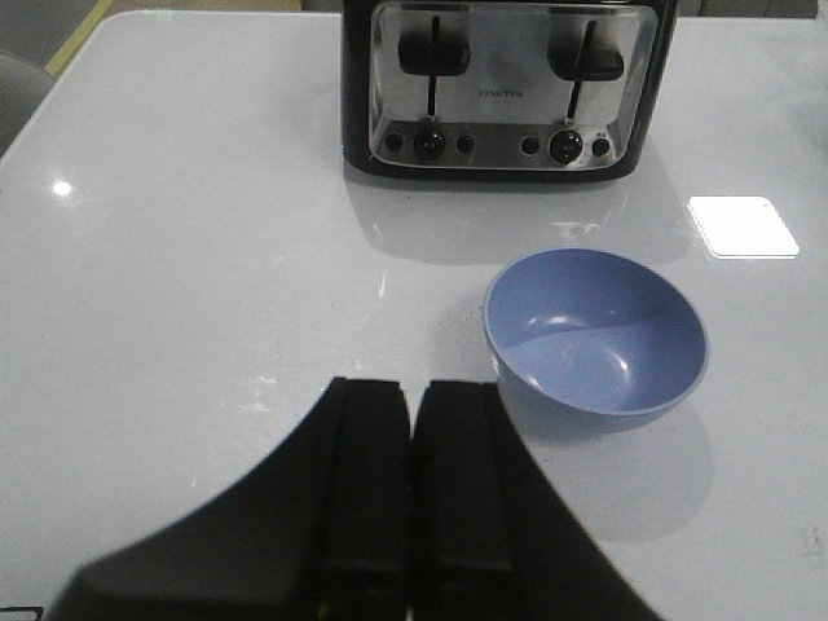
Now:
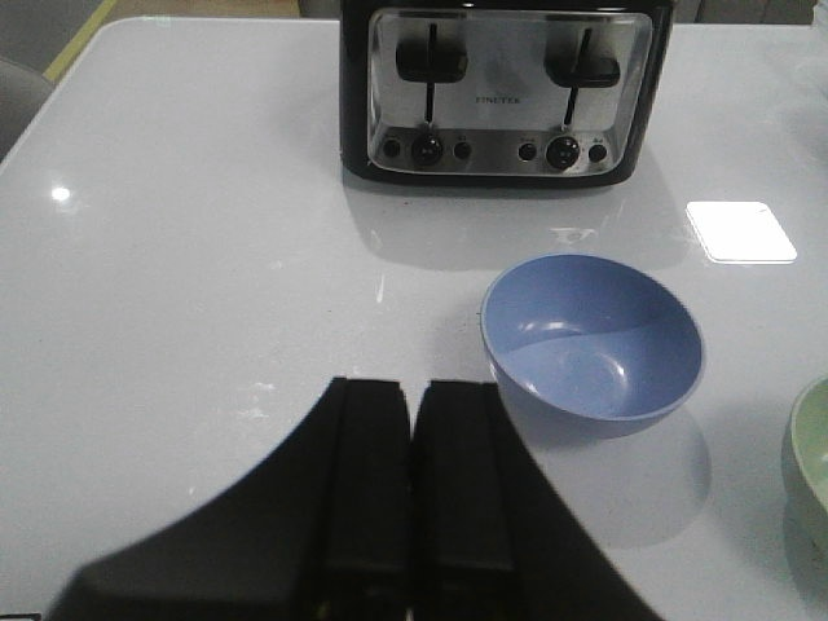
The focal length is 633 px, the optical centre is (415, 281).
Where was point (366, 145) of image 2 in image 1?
[368, 139]
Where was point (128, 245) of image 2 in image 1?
[130, 239]
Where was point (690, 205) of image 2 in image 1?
[692, 199]
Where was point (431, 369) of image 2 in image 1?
[433, 363]
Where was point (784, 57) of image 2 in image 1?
[788, 51]
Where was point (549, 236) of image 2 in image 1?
[551, 230]
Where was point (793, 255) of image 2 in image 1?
[795, 250]
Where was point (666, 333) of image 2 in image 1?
[670, 327]
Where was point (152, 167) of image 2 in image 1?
[153, 161]
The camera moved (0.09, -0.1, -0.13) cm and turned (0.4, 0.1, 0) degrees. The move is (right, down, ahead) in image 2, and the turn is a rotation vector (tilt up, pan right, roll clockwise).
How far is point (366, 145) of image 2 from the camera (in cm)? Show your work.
Match in image 1: (368, 139)
Lens distortion: small
Without the rotation = (368, 139) rotated by (-0.4, -0.1, 0) degrees = (367, 144)
Shift in x = 367 - 366 = 1 px, too small to triangulate
Estimated depth: about 53.7 cm
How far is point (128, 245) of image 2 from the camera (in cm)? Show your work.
Match in image 1: (130, 239)
Lens distortion: small
Without the rotation = (130, 239) rotated by (-0.4, -0.1, 0) degrees = (129, 243)
Shift in y = 243 - 245 = -2 px, too small to triangulate
Estimated depth: about 51.4 cm
